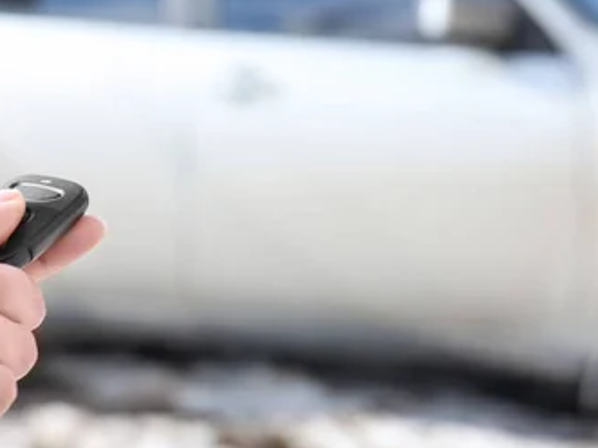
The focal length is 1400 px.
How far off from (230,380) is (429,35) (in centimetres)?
117

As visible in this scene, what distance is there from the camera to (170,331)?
11.8ft

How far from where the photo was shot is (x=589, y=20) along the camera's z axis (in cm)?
332

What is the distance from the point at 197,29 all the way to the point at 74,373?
1.13 m

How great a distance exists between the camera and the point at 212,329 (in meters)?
3.57

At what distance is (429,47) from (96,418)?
1288 mm

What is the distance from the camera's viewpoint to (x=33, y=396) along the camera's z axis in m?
3.82

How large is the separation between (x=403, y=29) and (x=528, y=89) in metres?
0.35

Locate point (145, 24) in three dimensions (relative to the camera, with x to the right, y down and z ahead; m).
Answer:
(-0.39, -0.50, 3.51)

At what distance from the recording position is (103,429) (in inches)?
140

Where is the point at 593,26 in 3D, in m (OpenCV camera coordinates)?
(0.68, -0.46, 3.31)

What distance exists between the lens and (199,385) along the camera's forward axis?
3.89 meters

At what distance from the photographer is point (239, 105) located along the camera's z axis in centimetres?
338

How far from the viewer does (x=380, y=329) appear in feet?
11.3

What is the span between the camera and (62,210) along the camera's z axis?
1.28 metres

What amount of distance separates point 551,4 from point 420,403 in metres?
1.12

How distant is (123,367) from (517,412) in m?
1.14

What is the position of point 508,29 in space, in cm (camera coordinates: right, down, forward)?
(49, -45, 330)
